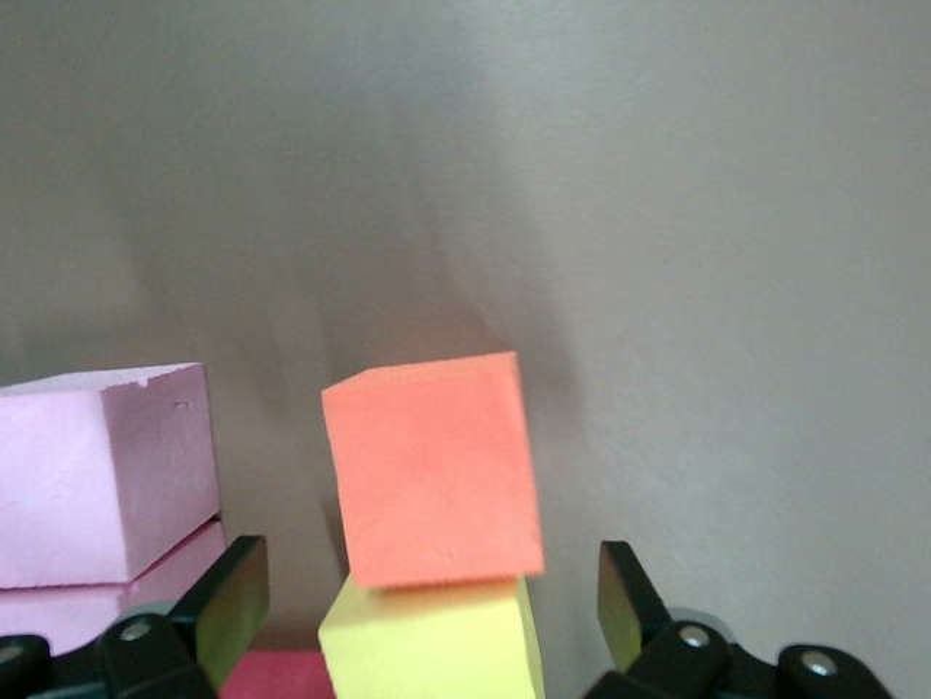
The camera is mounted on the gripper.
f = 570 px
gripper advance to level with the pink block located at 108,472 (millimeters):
12
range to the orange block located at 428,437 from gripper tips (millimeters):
42
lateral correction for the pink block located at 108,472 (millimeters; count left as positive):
102
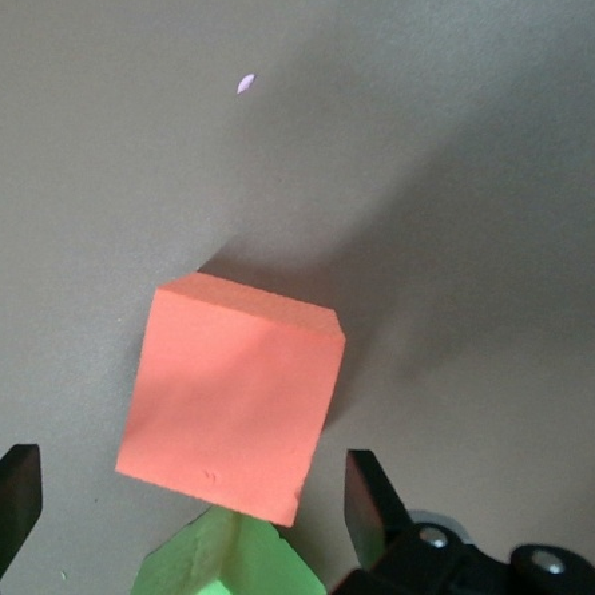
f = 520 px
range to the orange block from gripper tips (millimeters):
41
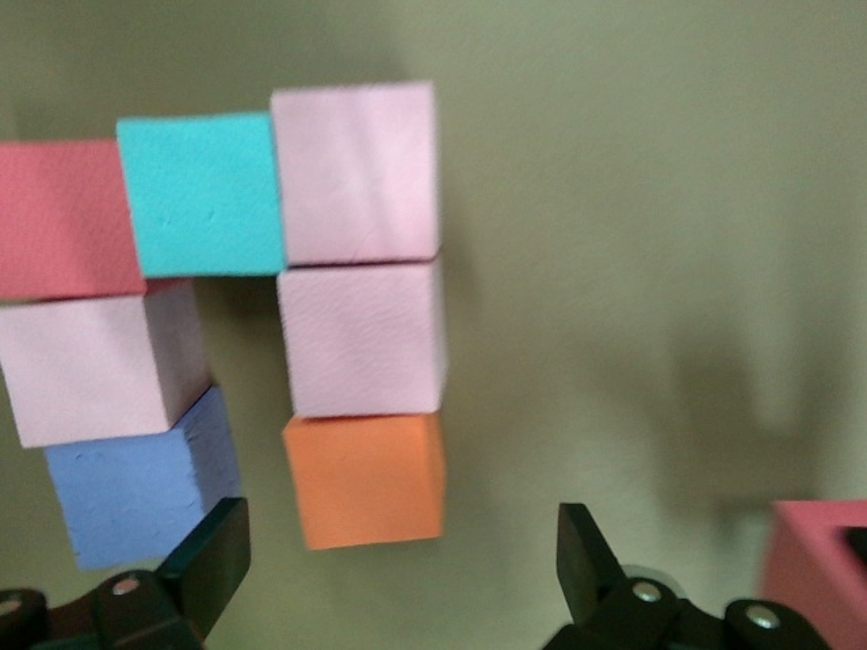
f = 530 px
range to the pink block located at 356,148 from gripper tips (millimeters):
134
